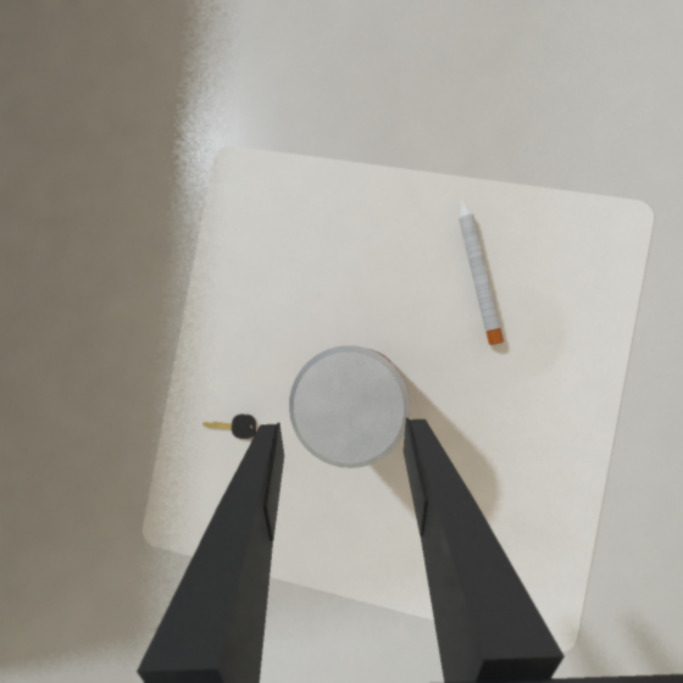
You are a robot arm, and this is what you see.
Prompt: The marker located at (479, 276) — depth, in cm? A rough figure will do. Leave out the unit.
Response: 33

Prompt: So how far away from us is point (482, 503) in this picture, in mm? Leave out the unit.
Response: 336

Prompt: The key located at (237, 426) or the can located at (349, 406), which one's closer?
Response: can

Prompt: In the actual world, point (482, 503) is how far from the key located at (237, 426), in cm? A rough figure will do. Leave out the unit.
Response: 22

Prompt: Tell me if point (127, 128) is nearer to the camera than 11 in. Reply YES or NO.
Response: NO.

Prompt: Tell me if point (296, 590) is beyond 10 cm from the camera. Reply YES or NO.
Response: YES.

